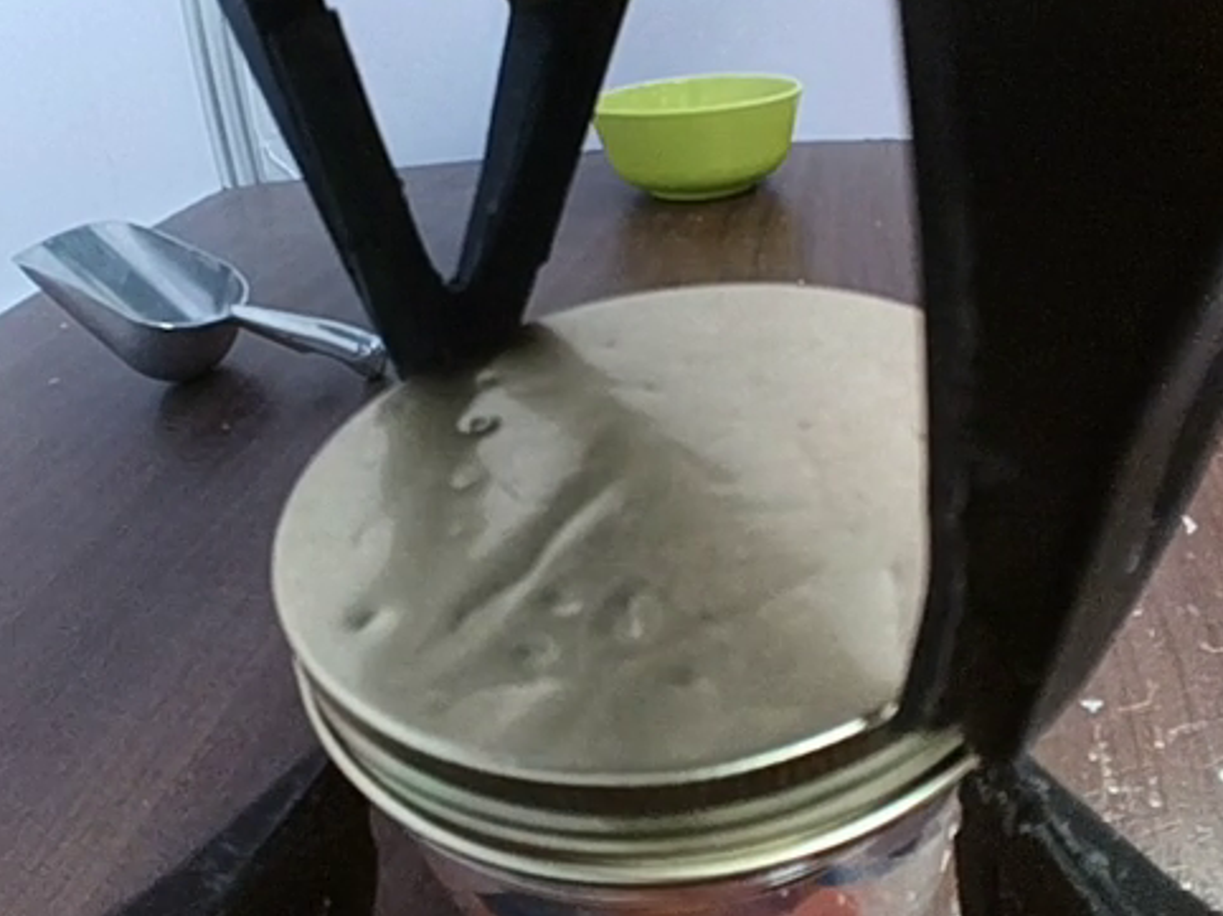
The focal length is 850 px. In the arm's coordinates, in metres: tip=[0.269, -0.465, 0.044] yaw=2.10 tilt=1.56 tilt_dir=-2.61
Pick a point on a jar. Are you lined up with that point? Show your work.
Jar: at (602, 574)
Spot straight below the gripper: (664, 800)
Gap right in the image: about 0.000 m
Gap up in the image: about -0.007 m (as if seen from straight overhead; perspective puts the point's pixel above the landing spot)
Image right, in the arm's axes = (cos(yaw), sin(yaw)) = (cos(2.10), sin(2.10)) = (-0.505, 0.863)
Image up, in the arm's axes = (-sin(yaw), cos(yaw)) = (-0.863, -0.505)
Move = gap right * image right + gap up * image up = 0.000 * (-0.505, 0.863) + (-0.007) * (-0.863, -0.505) = (0.006, 0.004) m
Target = tip + move = (0.269, -0.465) + (0.006, 0.004) = (0.275, -0.461) m
Distance to move = sqrt(0.006^2 + 0.004^2) = 0.007 m
Lined up (within 0.02 m)? 0.007 < 0.02, so yes
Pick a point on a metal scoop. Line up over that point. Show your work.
Metal scoop: at (186, 326)
Spot straight below the gripper: (664, 800)
Gap right in the image: about -0.172 m
Gap up in the image: about 0.190 m
Image right, in the arm's axes = (cos(yaw), sin(yaw)) = (cos(2.10), sin(2.10)) = (-0.505, 0.863)
Image up, in the arm's axes = (-sin(yaw), cos(yaw)) = (-0.863, -0.505)
Move = gap right * image right + gap up * image up = -0.172 * (-0.505, 0.863) + 0.190 * (-0.863, -0.505) = (-0.077, -0.244) m
Target = tip + move = (0.269, -0.465) + (-0.077, -0.244) = (0.192, -0.709) m
Distance to move = sqrt((-0.077)^2 + (-0.244)^2) = 0.256 m
Lined up to begin with (within 0.02 m)? 0.256 >= 0.02, so no
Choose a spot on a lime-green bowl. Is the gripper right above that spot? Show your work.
Lime-green bowl: at (688, 140)
Spot straight below the gripper: (664, 800)
Gap right in the image: about 0.012 m
Gap up in the image: about 0.345 m
Image right, in the arm's axes = (cos(yaw), sin(yaw)) = (cos(2.10), sin(2.10)) = (-0.505, 0.863)
Image up, in the arm's axes = (-sin(yaw), cos(yaw)) = (-0.863, -0.505)
Move = gap right * image right + gap up * image up = 0.012 * (-0.505, 0.863) + 0.345 * (-0.863, -0.505) = (-0.304, -0.164) m
Target = tip + move = (0.269, -0.465) + (-0.304, -0.164) = (-0.035, -0.629) m
Distance to move = sqrt((-0.304)^2 + (-0.164)^2) = 0.345 m
Lined up (within 0.02 m)? 0.345 >= 0.02, so no
